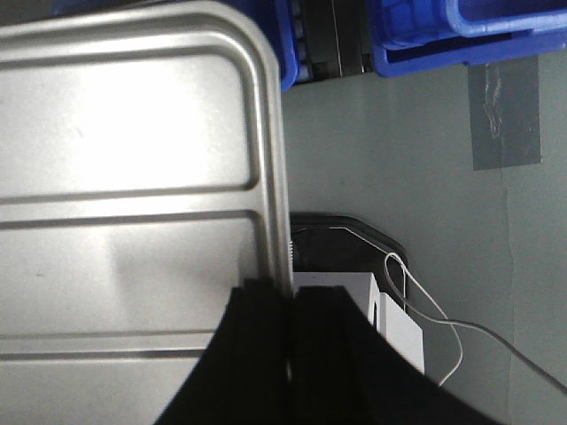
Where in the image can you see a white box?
[390,323]

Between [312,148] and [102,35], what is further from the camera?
[312,148]

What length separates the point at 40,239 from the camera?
13.8cm

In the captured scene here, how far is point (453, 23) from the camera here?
1.263 ft

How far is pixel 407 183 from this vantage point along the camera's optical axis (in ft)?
3.08

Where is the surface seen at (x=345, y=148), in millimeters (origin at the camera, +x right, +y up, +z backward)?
(134, 109, -948)

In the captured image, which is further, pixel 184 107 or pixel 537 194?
pixel 537 194

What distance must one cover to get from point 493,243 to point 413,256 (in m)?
0.17

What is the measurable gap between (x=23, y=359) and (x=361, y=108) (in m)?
0.87

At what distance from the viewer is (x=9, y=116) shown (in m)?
0.12

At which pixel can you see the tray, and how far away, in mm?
[134, 150], 127 mm

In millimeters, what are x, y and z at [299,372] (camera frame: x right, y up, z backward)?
(3, -34, -85)

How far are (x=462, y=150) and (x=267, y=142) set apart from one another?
89.8 cm

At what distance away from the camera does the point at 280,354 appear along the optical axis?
3.54 inches

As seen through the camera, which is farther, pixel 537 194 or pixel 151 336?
pixel 537 194

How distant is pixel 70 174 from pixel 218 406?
8.8cm

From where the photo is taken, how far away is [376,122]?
94.5cm

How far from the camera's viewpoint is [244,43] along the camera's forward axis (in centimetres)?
11.6

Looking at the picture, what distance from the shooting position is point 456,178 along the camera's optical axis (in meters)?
0.92
